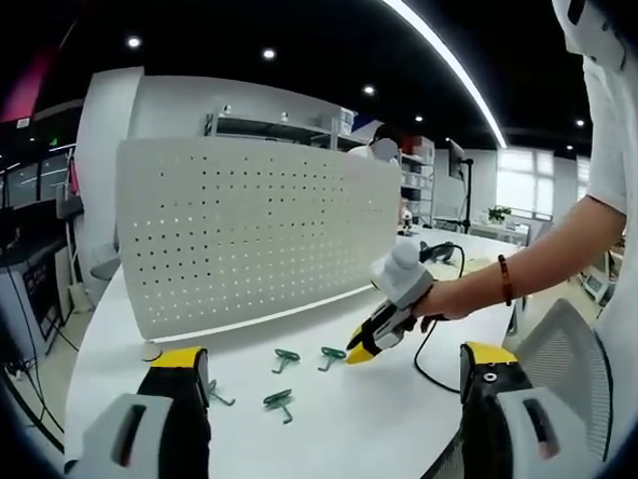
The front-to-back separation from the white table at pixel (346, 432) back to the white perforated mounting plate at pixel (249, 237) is 0.2 metres.
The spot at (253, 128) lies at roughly 2.4 metres from the camera.
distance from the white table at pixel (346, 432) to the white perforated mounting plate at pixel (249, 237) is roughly 0.4 metres
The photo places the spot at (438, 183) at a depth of 4.9 metres.
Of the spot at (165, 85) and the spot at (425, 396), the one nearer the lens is the spot at (425, 396).
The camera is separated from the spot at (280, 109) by 2.8 metres.
